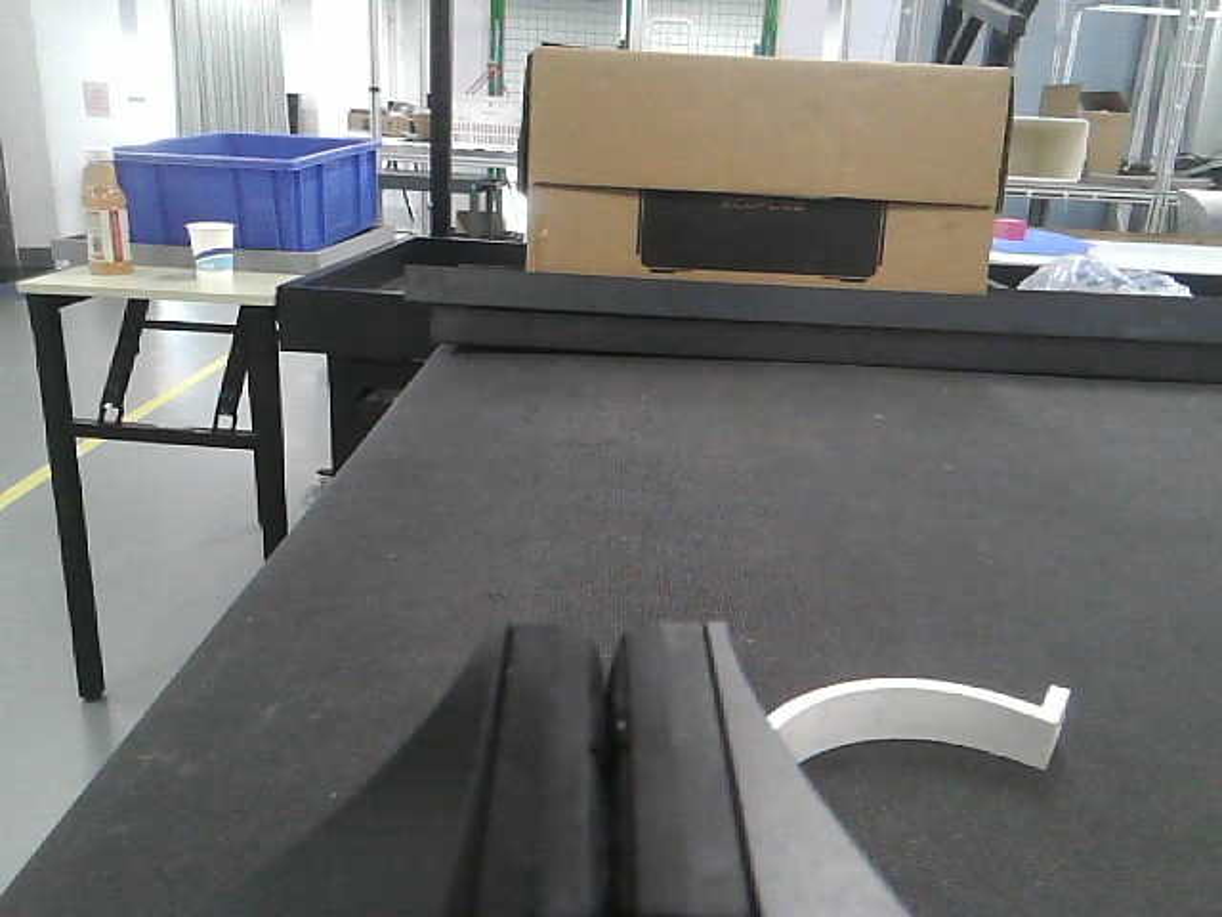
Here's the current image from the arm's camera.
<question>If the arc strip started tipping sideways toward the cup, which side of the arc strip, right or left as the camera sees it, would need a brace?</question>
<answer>left</answer>
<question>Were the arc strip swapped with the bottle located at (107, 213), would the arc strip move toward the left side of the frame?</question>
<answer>yes</answer>
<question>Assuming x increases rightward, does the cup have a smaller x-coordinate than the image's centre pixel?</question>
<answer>yes</answer>
